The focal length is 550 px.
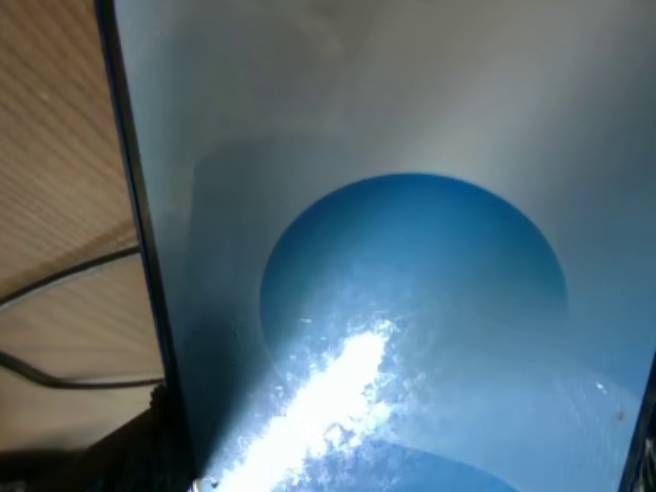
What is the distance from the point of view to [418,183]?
0.07 m

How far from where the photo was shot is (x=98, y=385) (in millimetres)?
404

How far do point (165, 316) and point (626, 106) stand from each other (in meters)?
0.07

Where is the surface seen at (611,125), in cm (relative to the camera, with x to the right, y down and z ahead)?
(3.5, -1.5, 6.3)

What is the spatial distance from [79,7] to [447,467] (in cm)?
11.8

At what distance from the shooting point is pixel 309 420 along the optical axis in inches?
3.50

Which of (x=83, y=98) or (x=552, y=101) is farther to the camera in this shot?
(x=83, y=98)

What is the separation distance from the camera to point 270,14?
6.6cm

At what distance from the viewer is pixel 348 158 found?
0.234 ft

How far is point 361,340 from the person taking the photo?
81mm

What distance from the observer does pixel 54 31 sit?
12.7 cm

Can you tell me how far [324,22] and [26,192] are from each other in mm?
145

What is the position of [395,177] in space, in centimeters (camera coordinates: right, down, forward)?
(0.9, -0.9, 7.1)

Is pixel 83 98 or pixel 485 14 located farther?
pixel 83 98

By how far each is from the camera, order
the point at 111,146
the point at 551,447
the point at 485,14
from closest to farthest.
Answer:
the point at 485,14, the point at 551,447, the point at 111,146

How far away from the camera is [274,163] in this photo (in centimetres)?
7.3

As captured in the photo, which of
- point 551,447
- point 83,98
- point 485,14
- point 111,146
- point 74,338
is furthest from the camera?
point 74,338

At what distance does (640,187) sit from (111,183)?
16.3 centimetres

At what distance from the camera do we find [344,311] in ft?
0.26

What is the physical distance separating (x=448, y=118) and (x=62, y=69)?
0.11 m

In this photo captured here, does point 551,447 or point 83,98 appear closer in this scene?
point 551,447

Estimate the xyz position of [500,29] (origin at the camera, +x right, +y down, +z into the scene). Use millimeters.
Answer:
(20, -25, 61)

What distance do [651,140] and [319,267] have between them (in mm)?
47
